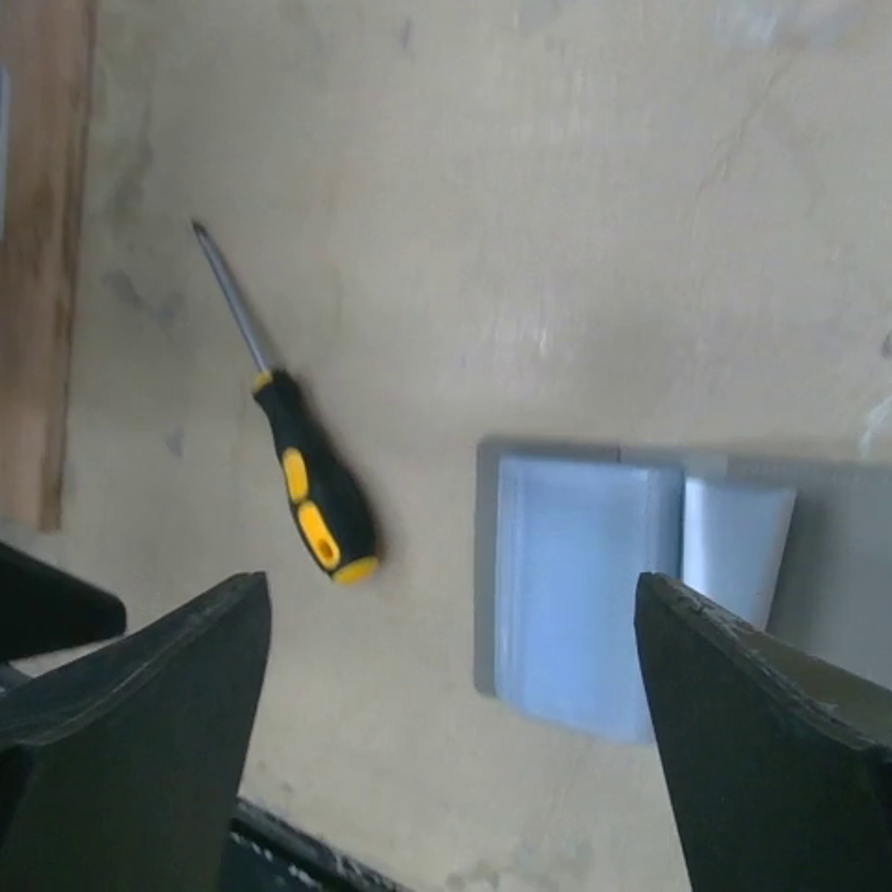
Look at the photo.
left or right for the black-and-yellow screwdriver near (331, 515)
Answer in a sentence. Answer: Compared with the jaws, the black-and-yellow screwdriver is off to the left.
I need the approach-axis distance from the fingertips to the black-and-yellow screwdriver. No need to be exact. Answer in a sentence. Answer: The black-and-yellow screwdriver lies ahead of the gripper tips, along the gripper axis, by 13 centimeters.
